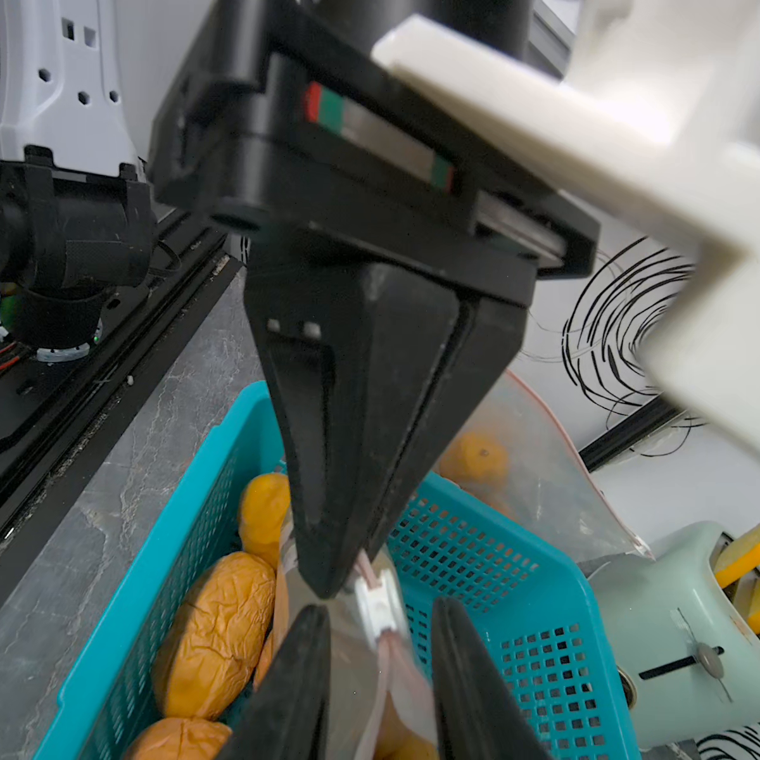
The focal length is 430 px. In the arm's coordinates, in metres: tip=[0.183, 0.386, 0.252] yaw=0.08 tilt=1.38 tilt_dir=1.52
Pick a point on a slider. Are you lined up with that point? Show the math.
Slider: at (379, 606)
Going straight down, the gripper lands at: (382, 620)
Error right in the picture ≈ -0.005 m
Error up in the picture ≈ 0.000 m
Picture right, in the arm's axes = (cos(yaw), sin(yaw)) = (cos(0.08), sin(0.08)) = (0.997, 0.080)
Picture up, in the arm's axes = (-sin(yaw), cos(yaw)) = (-0.080, 0.997)
Move = error right × picture right + error up × picture up = -0.005 × (0.997, 0.080) + 0.000 × (-0.080, 0.997) = (-0.005, 0.000) m
Goal = tip + move = (0.183, 0.386) + (-0.005, 0.000) = (0.178, 0.386) m
Distance to move = √((-0.005)² + 0.000²) = 0.005 m
Lined up (within 0.02 m)? 0.005 < 0.02, so yes
